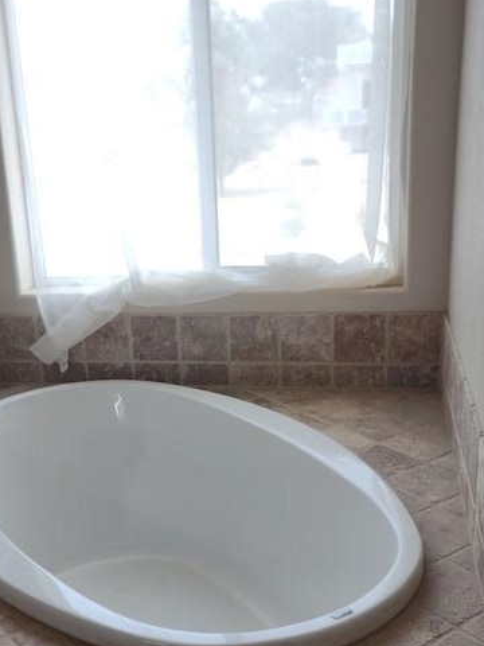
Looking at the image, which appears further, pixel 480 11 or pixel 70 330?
pixel 70 330

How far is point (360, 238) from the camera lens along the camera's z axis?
2.48 meters

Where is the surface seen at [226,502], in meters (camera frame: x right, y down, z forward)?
(-0.05, 0.53, 2.29)

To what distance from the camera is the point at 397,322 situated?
2.51m

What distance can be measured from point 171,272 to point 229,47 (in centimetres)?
70

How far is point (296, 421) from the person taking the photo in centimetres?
224

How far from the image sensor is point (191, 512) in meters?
2.37

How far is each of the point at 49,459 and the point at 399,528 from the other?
47.5 inches

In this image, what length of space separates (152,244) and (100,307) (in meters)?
0.27

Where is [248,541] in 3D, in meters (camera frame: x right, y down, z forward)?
(0.02, 0.63, 2.22)

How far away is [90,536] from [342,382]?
0.95 m

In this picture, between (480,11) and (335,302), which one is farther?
(335,302)

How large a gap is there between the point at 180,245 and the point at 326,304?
0.50 metres

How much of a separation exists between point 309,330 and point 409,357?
1.07ft

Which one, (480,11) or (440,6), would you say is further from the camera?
(440,6)

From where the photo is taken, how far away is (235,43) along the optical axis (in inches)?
94.3

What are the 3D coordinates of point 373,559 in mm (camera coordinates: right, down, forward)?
(293, 529, 1747)

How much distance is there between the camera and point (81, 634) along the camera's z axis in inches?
55.2

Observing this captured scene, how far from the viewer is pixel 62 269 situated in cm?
264

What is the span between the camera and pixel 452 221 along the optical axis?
93.3 inches

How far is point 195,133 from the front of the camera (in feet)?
8.09
